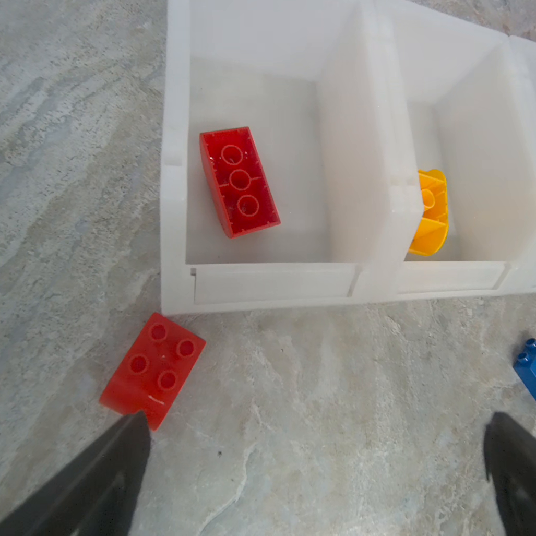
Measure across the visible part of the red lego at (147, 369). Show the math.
Real size ≈ 3.0 cm
Edge pixels: (125, 356), (180, 388)
Apparent size = √((180 - 125)² + (388 - 356)²) = 64 px
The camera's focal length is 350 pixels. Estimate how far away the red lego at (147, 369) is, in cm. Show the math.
Depth = focal length × real size / apparent size = 350 × 3.0 / 64 = 16.4 cm
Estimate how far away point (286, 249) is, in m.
0.240
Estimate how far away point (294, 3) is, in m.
0.219
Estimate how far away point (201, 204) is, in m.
0.227
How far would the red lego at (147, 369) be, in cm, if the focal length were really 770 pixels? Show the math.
Depth = focal length × real size / apparent size = 770 × 3.0 / 64 = 36.1 cm
